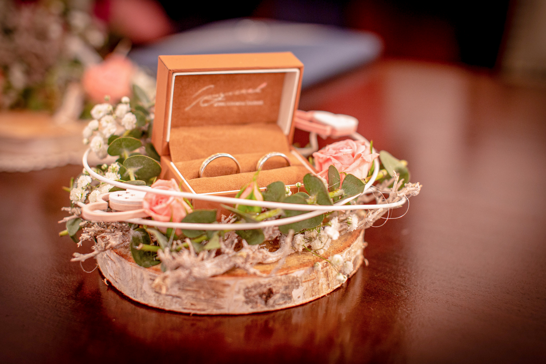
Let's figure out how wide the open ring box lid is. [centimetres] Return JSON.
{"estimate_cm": 7.3}
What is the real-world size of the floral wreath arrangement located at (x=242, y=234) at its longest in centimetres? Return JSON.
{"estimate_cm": 16.2}
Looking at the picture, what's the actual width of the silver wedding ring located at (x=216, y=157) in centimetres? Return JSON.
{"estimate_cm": 1.9}
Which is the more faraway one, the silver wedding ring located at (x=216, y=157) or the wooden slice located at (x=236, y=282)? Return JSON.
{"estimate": "silver wedding ring"}
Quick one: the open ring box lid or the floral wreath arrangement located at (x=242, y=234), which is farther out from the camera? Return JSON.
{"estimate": "open ring box lid"}
